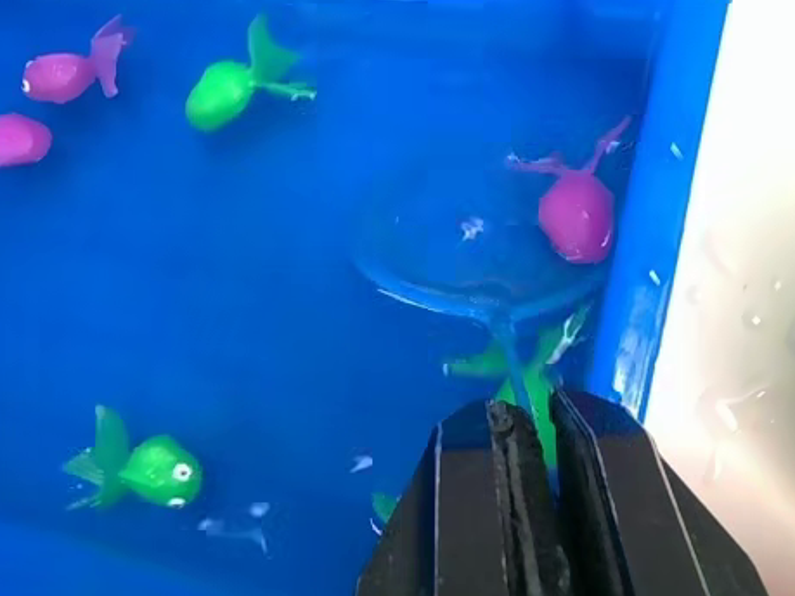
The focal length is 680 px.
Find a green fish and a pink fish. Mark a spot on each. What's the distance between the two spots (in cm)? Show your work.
Green fish: pixel (227, 85), depth ≈ 19.3 cm
Pink fish: pixel (11, 139), depth ≈ 20.0 cm
Offset across the image ≈ 6.9 cm
Depth offset = 20.0 - 19.3 = 0.7 cm
Distance = sqrt(offset across the image^2 + depth offset^2) = sqrt(6.9^2 + 0.7^2) = 6.9 cm
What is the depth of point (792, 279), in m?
0.189
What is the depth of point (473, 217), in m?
0.182
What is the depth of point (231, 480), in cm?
16.5
